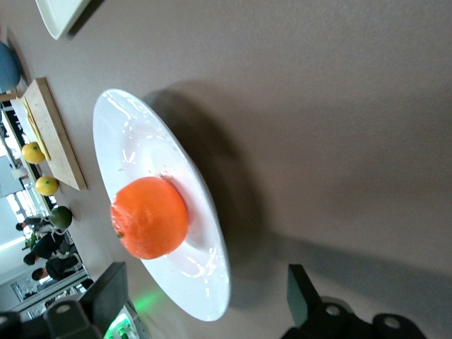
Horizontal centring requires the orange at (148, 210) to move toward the right.
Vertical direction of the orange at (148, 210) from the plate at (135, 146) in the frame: down
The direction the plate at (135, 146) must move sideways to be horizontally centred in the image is right.
